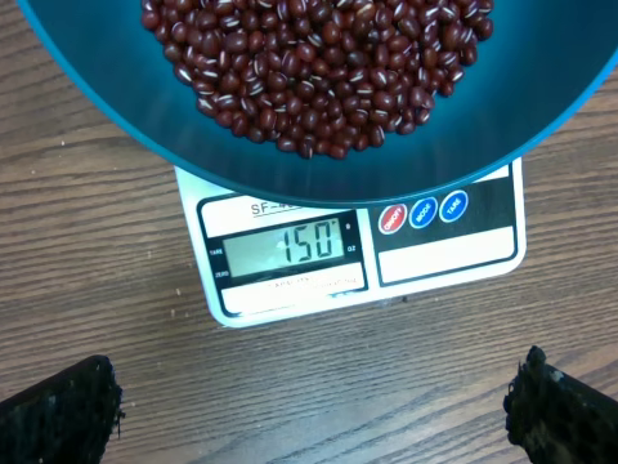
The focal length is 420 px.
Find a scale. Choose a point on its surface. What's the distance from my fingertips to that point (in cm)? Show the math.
Where the fingertips would meet: pixel (319, 381), depth ≈ 9.5 cm
Scale: pixel (294, 262), depth ≈ 19.1 cm
Ahead = object depth − fingertip depth = 19.1 − 9.5 = 9.6 cm
Right of the fingertips ≈ -1.2 cm
Down from the fingertips ≈ -2.0 cm
Total distance = √(ahead² + right² + down²) = √(9.6² + (-1.2)² + (-2.0)²) = 9.9 cm
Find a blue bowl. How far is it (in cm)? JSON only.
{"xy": [551, 52], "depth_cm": 12.5}
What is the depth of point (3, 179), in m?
0.194
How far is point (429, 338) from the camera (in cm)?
21.6
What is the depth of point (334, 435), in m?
0.218
